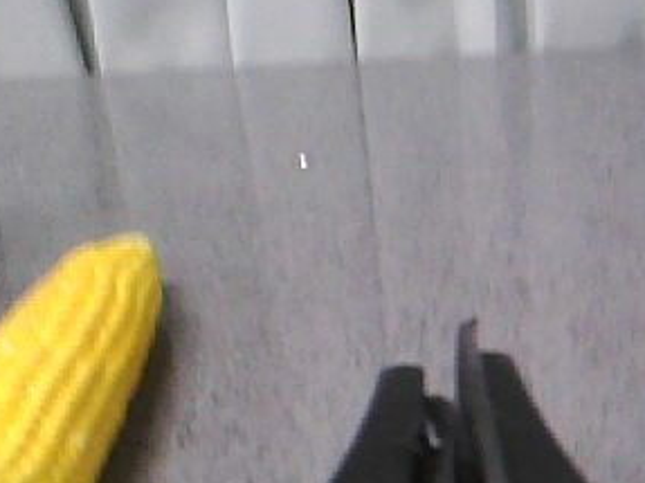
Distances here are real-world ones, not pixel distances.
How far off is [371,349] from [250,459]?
74mm

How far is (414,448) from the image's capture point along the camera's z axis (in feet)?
0.310

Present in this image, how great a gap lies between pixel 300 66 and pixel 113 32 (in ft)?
0.451

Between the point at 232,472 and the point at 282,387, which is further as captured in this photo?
the point at 282,387

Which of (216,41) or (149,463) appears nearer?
(149,463)

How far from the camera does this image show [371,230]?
52.1 cm

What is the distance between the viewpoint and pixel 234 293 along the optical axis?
1.572ft

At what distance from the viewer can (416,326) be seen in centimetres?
43.5

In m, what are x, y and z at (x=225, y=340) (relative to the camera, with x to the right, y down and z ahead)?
(-0.037, 0.038, 0.442)

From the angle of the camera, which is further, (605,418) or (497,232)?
(497,232)

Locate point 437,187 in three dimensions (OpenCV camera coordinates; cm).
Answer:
(5.8, -2.7, 56.0)

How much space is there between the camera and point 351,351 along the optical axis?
1.389ft

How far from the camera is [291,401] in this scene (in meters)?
0.398

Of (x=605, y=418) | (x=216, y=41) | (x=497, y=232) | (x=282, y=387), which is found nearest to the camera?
(x=605, y=418)

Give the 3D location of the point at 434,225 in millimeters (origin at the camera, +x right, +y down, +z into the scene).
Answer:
(53, -7, 518)

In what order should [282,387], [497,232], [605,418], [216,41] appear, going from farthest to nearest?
1. [216,41]
2. [497,232]
3. [282,387]
4. [605,418]

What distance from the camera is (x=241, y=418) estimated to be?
39.2 cm

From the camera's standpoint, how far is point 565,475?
0.089m

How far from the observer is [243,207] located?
0.564 metres

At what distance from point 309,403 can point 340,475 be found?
1.004 feet

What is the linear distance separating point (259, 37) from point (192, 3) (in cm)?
5.4

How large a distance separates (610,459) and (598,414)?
0.025 meters

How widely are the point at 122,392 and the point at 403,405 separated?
28.0cm
